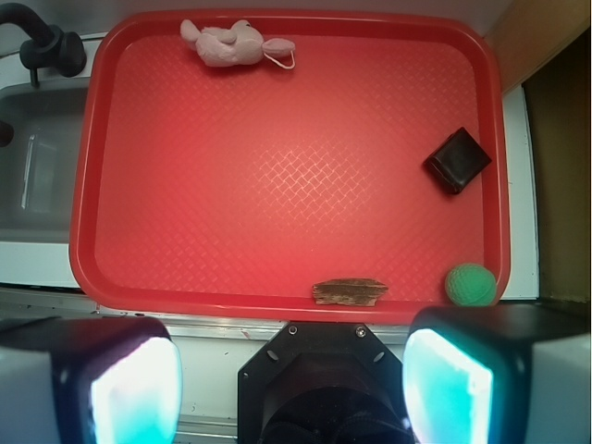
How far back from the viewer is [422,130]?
296 millimetres

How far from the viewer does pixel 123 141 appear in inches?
11.75

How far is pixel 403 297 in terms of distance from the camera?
0.911 feet

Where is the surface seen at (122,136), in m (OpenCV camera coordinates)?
(-0.159, -0.090, 0.299)

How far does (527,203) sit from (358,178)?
0.580 ft

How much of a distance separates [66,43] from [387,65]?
1.082 feet

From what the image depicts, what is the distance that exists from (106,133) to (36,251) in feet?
0.471

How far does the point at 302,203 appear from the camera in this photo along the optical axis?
28.9 centimetres

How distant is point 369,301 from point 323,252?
0.059m

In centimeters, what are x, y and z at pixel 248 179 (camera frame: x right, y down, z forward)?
(-3.1, -4.5, 29.3)

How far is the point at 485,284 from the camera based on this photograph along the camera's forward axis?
0.248 meters

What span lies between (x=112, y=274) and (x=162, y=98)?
0.592ft

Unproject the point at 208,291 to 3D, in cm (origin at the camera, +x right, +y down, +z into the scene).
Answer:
(-6.7, 6.0, 28.2)

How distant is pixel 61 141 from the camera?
31.2 centimetres

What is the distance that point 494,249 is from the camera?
27.3cm

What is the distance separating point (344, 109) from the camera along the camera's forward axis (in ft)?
0.980

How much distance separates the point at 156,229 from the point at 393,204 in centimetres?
22.7

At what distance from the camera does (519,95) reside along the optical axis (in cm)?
30.1
